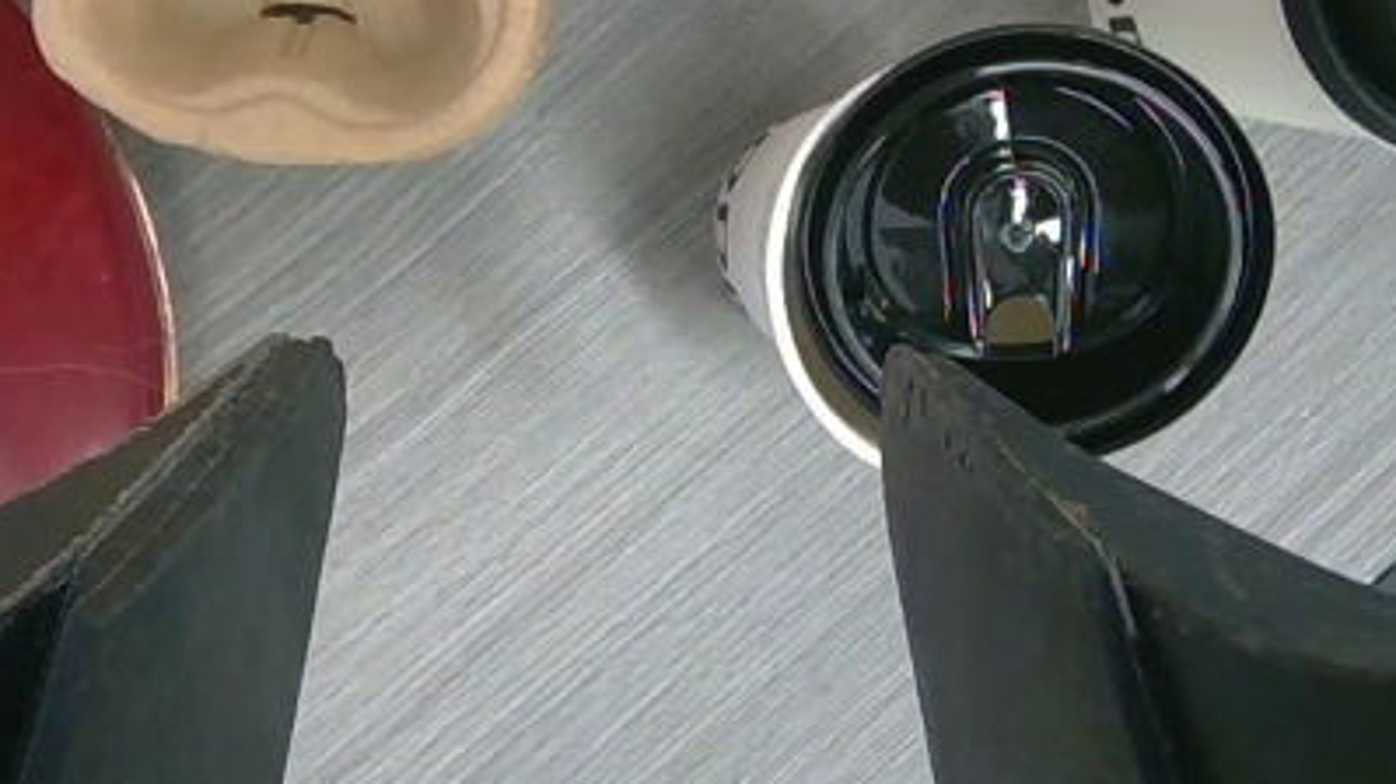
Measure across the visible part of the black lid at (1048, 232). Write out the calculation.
Physical size ~ 8.8 cm
Endpoints: (807, 183), (1266, 277)
Size in pixels = sqrt((1266 - 807)**2 + (277 - 183)**2) = 469 px
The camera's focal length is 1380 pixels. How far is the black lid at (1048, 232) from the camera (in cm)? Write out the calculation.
Depth = focal length * physical size / size in pixels = 1380 * 8.8 / 469 = 25.9 cm
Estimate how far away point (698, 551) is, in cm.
38.3
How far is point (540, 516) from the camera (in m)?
0.375
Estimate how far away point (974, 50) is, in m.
0.259
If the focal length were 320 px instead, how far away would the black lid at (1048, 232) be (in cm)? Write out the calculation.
Depth = focal length * physical size / size in pixels = 320 * 8.8 / 469 = 6.0 cm
